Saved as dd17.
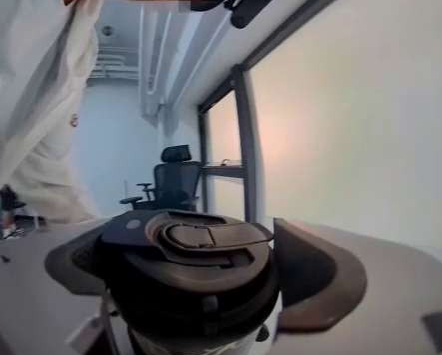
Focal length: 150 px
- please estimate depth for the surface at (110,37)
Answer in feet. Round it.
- 4 ft
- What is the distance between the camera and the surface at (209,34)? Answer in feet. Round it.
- 3 ft
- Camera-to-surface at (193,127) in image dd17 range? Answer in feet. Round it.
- 6 ft
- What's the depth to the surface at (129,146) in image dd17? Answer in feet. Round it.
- 8 ft
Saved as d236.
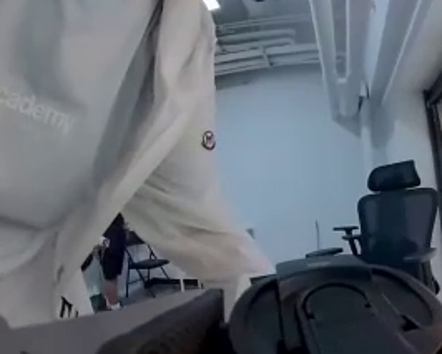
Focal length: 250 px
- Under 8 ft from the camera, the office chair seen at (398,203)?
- yes
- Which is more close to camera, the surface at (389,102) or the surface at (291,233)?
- the surface at (389,102)
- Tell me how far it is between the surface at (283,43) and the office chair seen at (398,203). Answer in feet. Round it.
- 7 ft
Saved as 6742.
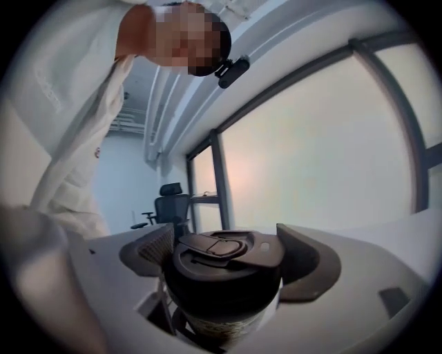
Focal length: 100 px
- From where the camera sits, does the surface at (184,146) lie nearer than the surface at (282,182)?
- no
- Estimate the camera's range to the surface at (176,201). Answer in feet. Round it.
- 4 ft
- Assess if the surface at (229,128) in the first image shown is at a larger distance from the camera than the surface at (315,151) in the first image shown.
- yes
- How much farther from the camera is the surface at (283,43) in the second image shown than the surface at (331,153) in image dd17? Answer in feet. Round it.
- 6 ft
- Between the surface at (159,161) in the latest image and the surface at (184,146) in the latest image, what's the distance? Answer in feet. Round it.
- 3 ft
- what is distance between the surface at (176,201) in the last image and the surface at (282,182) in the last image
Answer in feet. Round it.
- 4 ft
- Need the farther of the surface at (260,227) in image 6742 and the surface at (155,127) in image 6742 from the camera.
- the surface at (155,127) in image 6742
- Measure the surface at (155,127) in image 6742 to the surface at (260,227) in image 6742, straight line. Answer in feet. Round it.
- 9 ft
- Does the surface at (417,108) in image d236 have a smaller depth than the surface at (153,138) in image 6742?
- yes
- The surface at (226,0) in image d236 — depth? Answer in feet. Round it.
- 8 ft
